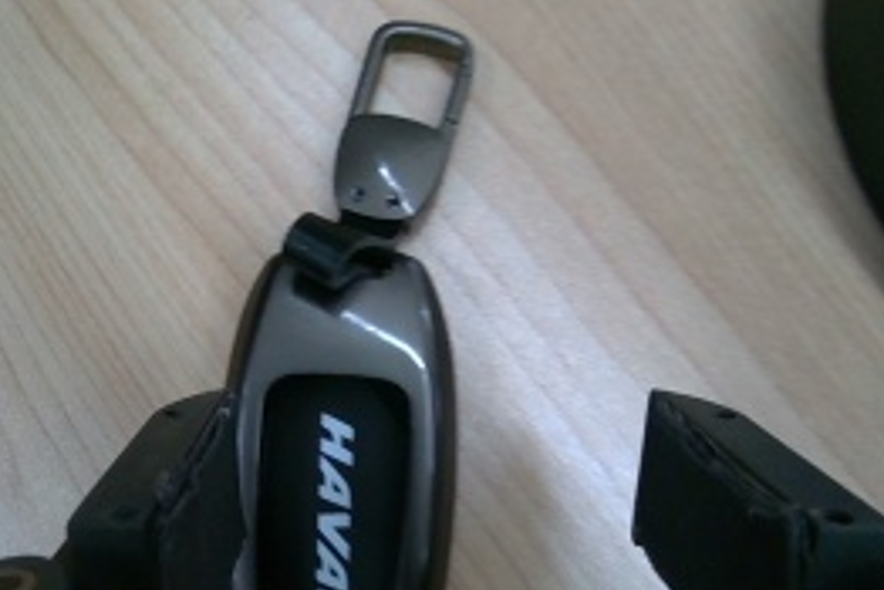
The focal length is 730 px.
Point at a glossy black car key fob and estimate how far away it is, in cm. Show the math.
Location: (339, 375)
Edges: (230, 385), (453, 394)
Span in the image = sqrt((453 - 230)^2 + (394 - 385)^2) = 223 px
Actual span: about 3.8 cm
Depth = focal length * actual span / span in the image = 730 * 3.8 / 223 = 12.4 cm
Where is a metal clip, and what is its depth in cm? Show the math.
Location: (396, 150)
Edges: (352, 111), (449, 142)
Span in the image = sqrt((449 - 352)^2 + (142 - 111)^2) = 102 px
Actual span: about 1.9 cm
Depth = focal length * actual span / span in the image = 730 * 1.9 / 102 = 13.6 cm
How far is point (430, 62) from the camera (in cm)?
14.8
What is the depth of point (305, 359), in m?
0.124
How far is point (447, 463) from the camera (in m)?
0.125
